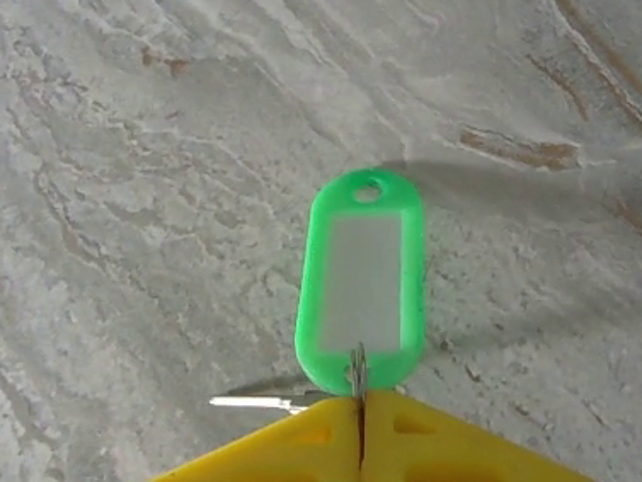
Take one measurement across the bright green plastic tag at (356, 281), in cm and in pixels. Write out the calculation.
Real span ≈ 2.2 cm
Endpoints: (302, 281), (423, 281)
Apparent span = 423 − 302 = 121 px
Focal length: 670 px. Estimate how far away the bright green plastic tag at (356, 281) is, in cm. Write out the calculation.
Depth = focal length × real span / apparent span = 670 × 2.2 / 121 = 12.2 cm
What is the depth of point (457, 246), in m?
0.133
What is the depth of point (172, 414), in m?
0.133
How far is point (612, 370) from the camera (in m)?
0.125
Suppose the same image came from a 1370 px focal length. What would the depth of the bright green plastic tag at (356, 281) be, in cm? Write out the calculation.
Depth = focal length × real span / apparent span = 1370 × 2.2 / 121 = 24.9 cm
